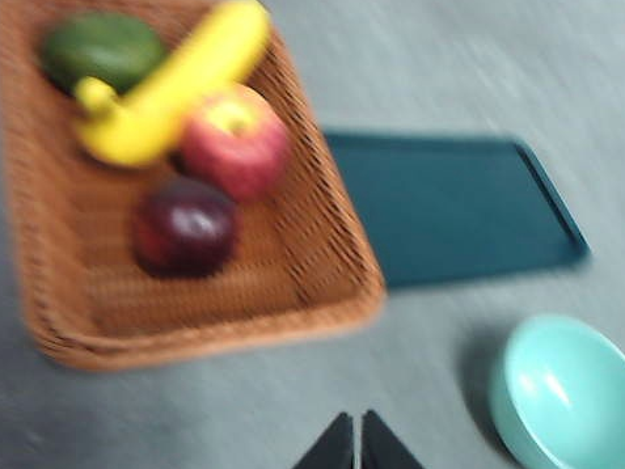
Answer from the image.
**Question:** Laying a cloth over one half of the frame, right or left, which half leaves the green fruit seen at (101, 47) uncovered? Format: JSON
**Answer:** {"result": "right"}

**Question:** After turning the picture upside down, would the red apple end up nearer the top edge than the dark maroon plum? Format: JSON
**Answer:** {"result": "no"}

**Question:** Sorting the image centre and the dark maroon plum by x ascending, which comes first, the object or the centre? Format: JSON
**Answer:** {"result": "the object"}

**Question:** Which side of the image centre has room free of the green fruit seen at (101, 47), left or right? Format: JSON
**Answer:** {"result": "right"}

**Question:** Are both of these false from the camera's view: 'the red apple is right of the gripper' and 'the gripper is left of the red apple'? Format: JSON
**Answer:** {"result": "yes"}

